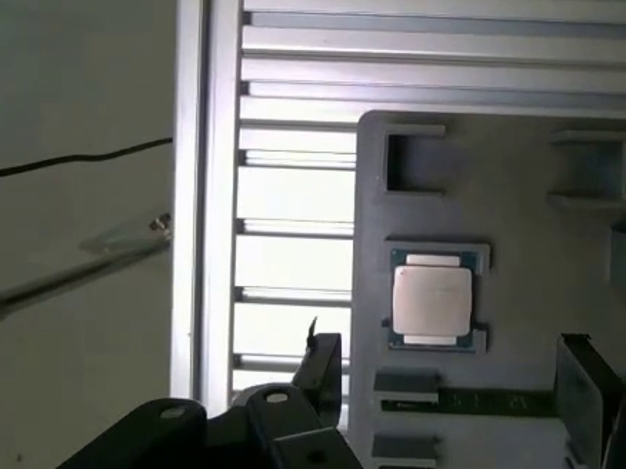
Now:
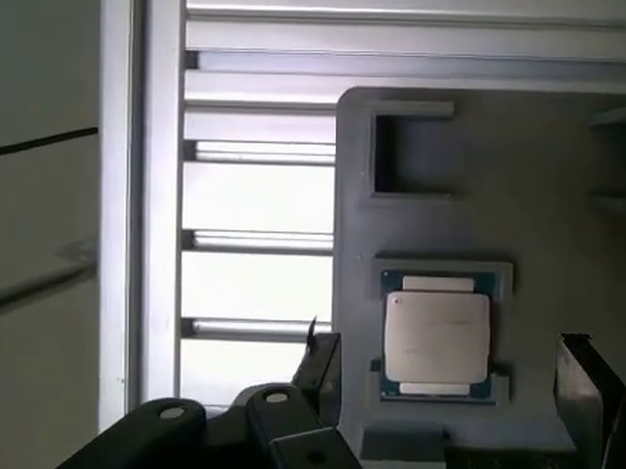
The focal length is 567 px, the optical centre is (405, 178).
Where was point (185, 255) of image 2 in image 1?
[238, 238]
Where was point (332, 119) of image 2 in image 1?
[353, 134]
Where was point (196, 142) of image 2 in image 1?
[247, 151]
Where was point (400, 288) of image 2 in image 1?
[405, 263]
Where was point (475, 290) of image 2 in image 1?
[460, 265]
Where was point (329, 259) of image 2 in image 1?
[350, 242]
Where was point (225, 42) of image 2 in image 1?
[271, 74]
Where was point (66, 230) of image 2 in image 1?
[85, 224]
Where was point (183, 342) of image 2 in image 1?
[236, 305]
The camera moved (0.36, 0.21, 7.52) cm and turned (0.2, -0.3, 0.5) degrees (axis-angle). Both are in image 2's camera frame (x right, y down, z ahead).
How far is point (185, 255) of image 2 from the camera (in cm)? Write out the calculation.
In image 1: (238, 238)
Lens distortion: small
Corrected for the turn = (238, 238) rotated by (-0.2, 0.3, -0.5) degrees = (242, 241)
Disparity in x = 242 - 185 = 57 px
Pixels from centre = 242 - 405 = -163 px
Depth = (focal length * move right - pixels from centre * move ahead) / disparity = (567 * 0.36 - (-163) * 7.52) / 57 = (204.12 - (-1225.76)) / 57 = 1429.88 / 57 = 25.1 cm
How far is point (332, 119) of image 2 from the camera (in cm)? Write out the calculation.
In image 1: (353, 134)
Lens distortion: small
Corrected for the turn = (353, 134) rotated by (-0.2, 0.3, -0.5) degrees = (356, 136)
Disparity in x = 356 - 332 = 24 px
Pixels from centre = 356 - 405 = -49 px
Depth = (focal length * move right - pixels from centre * move ahead) / disparity = (567 * 0.36 - (-49) * 7.52) / 24 = (204.12 - (-368.48)) / 24 = 572.6 / 24 = 23.9 cm
